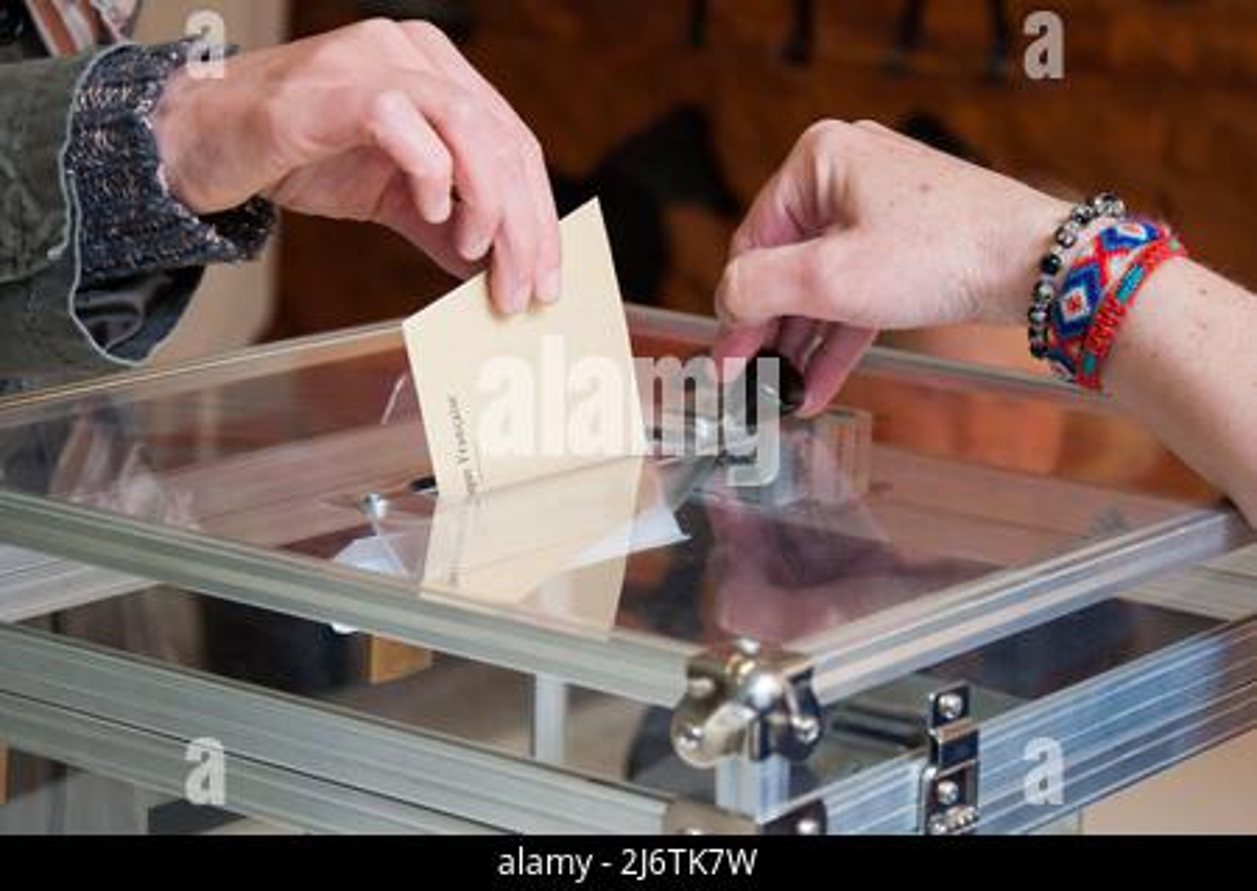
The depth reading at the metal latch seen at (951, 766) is 1.07 m.
